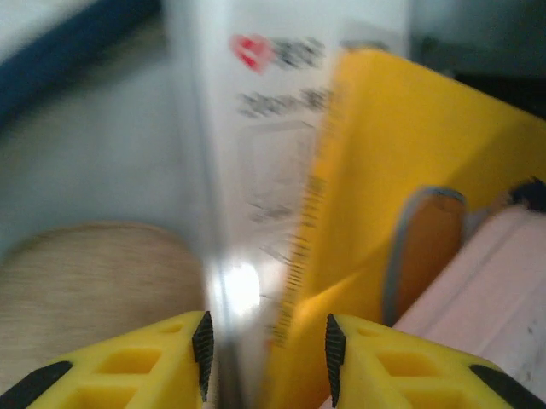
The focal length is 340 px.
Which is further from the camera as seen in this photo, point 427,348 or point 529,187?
point 529,187

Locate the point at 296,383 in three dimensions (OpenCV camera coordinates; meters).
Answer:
(0.010, 0.062, 0.118)

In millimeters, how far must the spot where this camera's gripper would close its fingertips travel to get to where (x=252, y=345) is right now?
29

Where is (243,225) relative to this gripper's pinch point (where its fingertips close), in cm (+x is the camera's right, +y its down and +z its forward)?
(-0.9, -2.8, 1.7)

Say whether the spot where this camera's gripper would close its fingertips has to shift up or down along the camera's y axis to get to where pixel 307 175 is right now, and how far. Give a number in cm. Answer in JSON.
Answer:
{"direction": "up", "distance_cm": 4.5}

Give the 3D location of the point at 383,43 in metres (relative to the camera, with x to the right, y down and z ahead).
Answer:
(0.041, -0.058, 0.118)

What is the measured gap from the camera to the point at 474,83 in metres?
0.148

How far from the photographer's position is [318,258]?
11.0 centimetres

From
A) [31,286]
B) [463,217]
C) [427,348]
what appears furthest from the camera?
[463,217]

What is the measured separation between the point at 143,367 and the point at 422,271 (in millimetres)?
101

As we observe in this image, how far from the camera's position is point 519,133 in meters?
0.132

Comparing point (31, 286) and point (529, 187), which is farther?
point (529, 187)

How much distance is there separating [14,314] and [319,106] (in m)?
0.111

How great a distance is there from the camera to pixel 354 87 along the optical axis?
103 mm

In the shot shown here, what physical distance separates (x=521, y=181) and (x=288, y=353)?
11.6 cm

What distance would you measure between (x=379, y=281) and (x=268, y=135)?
65 mm

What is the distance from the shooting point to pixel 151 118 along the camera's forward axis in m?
0.110

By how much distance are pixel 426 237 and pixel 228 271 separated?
0.073 metres

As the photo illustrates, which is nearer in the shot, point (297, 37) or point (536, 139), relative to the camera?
point (297, 37)

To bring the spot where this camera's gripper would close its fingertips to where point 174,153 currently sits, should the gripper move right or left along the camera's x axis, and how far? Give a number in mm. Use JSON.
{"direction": "left", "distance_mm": 32}

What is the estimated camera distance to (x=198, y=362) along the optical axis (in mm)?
79

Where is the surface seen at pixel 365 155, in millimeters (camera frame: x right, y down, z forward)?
(32, -17, 108)

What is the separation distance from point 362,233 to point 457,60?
93mm

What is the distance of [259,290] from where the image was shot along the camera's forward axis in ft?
0.381

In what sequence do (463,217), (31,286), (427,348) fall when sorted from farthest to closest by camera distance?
(463,217), (31,286), (427,348)

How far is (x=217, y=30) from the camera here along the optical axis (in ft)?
0.318

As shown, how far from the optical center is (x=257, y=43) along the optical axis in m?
0.101
